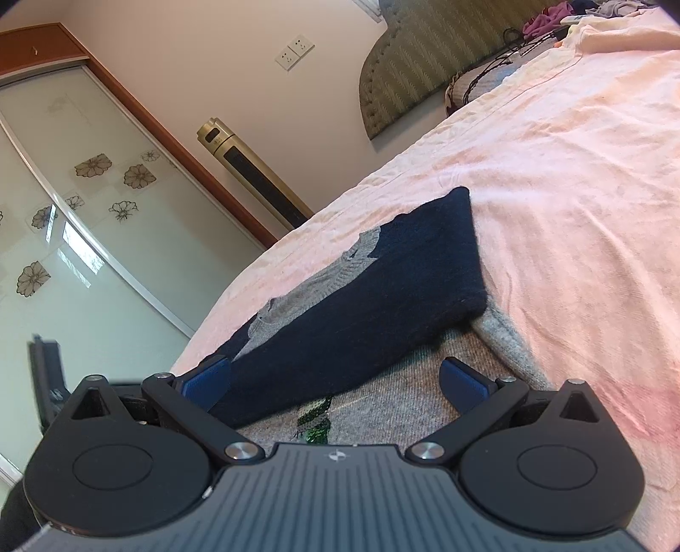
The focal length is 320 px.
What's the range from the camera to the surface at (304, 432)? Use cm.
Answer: 18.3
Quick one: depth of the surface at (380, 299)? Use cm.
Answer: 21.5
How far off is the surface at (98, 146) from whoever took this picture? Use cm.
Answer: 102.7
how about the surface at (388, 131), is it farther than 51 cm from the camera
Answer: yes
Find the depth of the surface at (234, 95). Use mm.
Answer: 1221
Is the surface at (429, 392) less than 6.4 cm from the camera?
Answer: no
